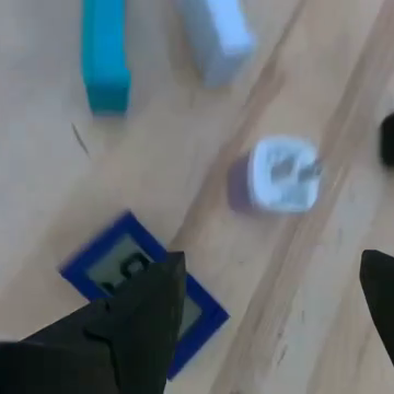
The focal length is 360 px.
[request] Align with the display at pixel x=113, y=261: left or right?
[reply] left
[request] Tell me the gap between the fingertips and the white round plug at pixel x=279, y=176. Roughly is fine.
[reply] about 4cm
